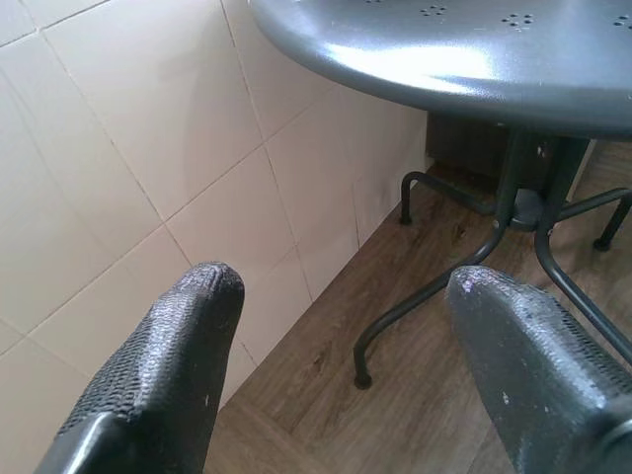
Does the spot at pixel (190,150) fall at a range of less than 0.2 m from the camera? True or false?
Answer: false
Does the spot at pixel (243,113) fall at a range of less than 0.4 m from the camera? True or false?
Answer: false
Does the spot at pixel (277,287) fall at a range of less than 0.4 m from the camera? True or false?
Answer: false
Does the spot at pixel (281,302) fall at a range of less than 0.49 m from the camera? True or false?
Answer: false
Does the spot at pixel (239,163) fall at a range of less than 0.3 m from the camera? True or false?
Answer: false
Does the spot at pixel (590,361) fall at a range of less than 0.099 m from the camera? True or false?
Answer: true
